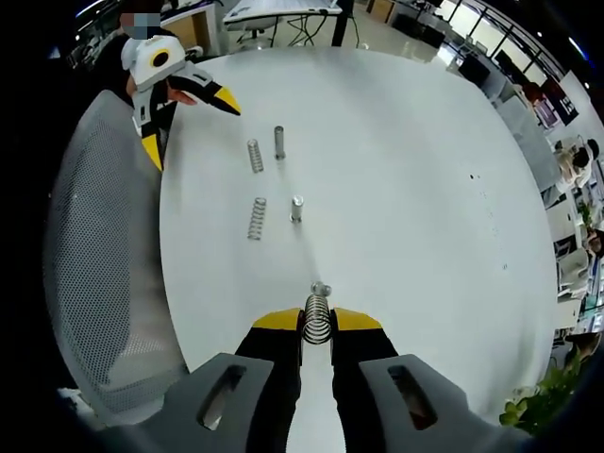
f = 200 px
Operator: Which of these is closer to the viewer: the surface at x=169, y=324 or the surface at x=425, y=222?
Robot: the surface at x=169, y=324
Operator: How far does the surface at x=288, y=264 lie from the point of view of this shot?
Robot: 235 mm
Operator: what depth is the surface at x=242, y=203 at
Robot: 252 mm
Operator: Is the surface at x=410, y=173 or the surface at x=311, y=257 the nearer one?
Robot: the surface at x=311, y=257
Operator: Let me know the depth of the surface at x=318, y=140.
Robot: 295 mm
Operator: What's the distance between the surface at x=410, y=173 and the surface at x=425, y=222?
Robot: 86 mm
